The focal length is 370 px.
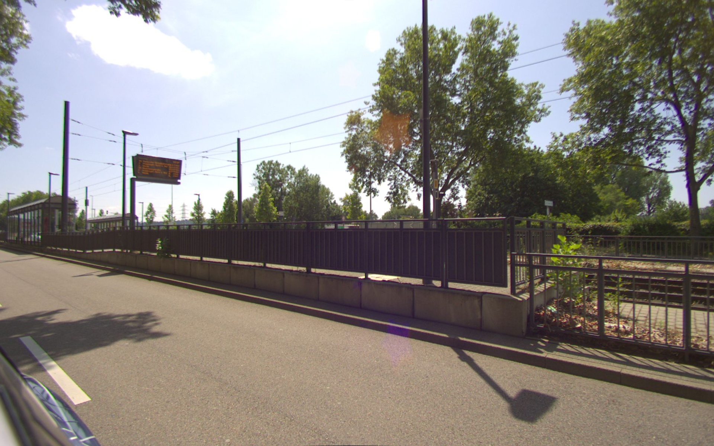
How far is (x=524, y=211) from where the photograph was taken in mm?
53820

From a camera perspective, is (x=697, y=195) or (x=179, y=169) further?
(x=697, y=195)

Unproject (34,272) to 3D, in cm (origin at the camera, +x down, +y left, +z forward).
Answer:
(178, 1142, 1339)

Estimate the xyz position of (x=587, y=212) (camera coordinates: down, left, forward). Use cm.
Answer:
(-167, -4302, 6765)

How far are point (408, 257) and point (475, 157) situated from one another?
1051 inches

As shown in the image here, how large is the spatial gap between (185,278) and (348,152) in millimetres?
25741

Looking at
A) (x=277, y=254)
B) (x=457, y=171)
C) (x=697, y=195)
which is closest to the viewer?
(x=277, y=254)

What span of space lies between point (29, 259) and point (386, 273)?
22.3 metres

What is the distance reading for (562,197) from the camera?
54.6 meters

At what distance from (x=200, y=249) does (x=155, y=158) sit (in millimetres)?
6412

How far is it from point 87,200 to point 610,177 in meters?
30.9

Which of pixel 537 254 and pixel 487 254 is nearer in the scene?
pixel 537 254

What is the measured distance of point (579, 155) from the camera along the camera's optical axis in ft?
83.6

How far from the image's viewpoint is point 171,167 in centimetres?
1469

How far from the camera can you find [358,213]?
1708 inches

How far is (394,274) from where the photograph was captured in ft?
18.8

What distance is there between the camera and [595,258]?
3.96m

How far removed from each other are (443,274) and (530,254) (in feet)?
3.87

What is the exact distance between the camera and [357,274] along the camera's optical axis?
6.46 meters

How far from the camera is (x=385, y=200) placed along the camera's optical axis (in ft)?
118

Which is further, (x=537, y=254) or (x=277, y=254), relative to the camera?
(x=277, y=254)

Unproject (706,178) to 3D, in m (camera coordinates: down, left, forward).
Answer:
(-2.40, -20.27, 21.20)

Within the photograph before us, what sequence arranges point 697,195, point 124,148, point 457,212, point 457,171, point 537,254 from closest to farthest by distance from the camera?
point 537,254
point 124,148
point 697,195
point 457,171
point 457,212
